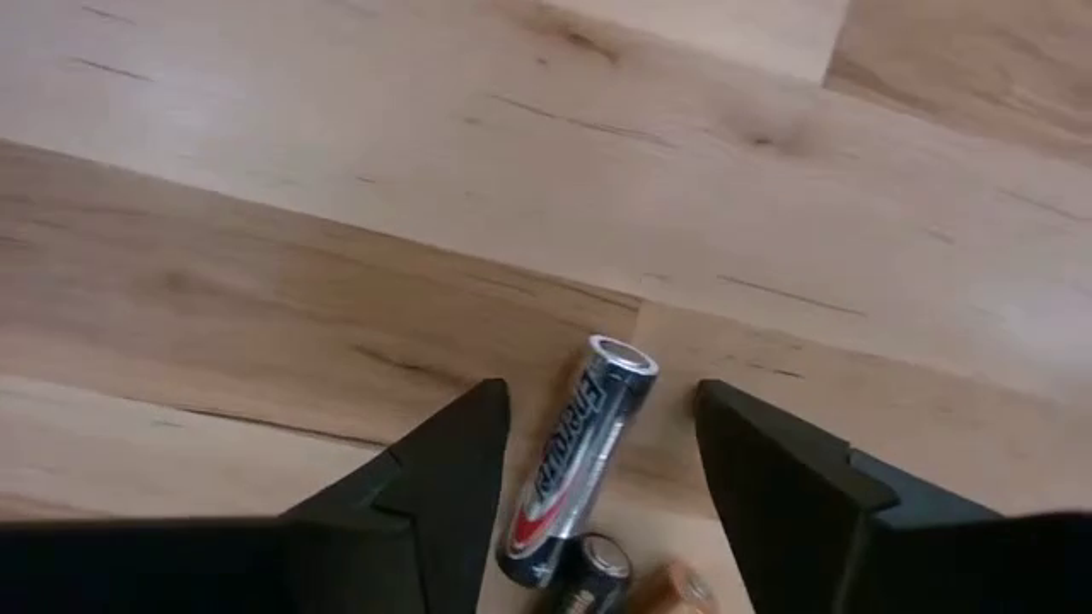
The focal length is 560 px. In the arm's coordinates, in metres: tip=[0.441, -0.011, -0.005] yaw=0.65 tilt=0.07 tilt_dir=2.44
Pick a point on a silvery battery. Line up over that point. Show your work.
Silvery battery: pixel (577, 459)
Going straight down, the gripper lands at: (610, 403)
Offset right in the picture ≈ -0.006 m
Offset up in the picture ≈ -0.005 m
Picture right, in the arm's axes = (cos(yaw), sin(yaw)) = (cos(0.65), sin(0.65)) = (0.796, 0.605)
Picture up, in the arm's axes = (-sin(yaw), cos(yaw)) = (-0.605, 0.796)
Move = offset right · picture right + offset up · picture up = -0.006 · (0.796, 0.605) + (-0.005) · (-0.605, 0.796) = (-0.002, -0.008) m
Target = tip + move = (0.441, -0.011) + (-0.002, -0.008) = (0.439, -0.019) m
Length of the move = √((-0.002)² + (-0.008)²) = 0.008 m
Lined up already (within 0.02 m)? 0.008 < 0.02, so yes
